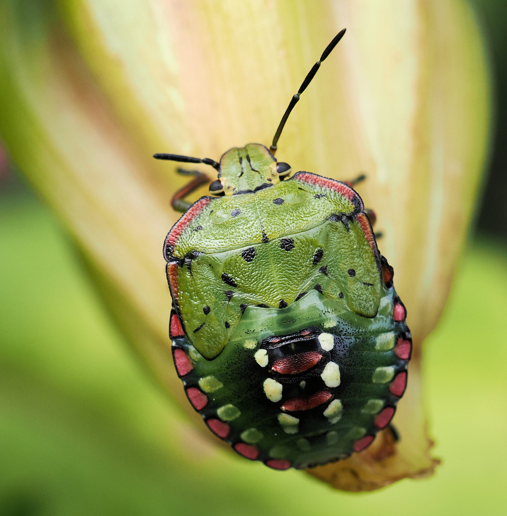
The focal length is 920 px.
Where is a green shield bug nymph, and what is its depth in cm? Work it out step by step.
Pixel: (284, 308)
Edges: (244, 147), (322, 463)
Span in pixels = sqrt((322 - 244)^2 + (463 - 147)^2) = 325 px
Actual span: about 1.1 cm
Depth = focal length * actual span / span in pixels = 920 * 1.1 / 325 = 3.1 cm
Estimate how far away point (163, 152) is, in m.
0.030
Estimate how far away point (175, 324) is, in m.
0.031
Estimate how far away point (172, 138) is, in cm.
3.0
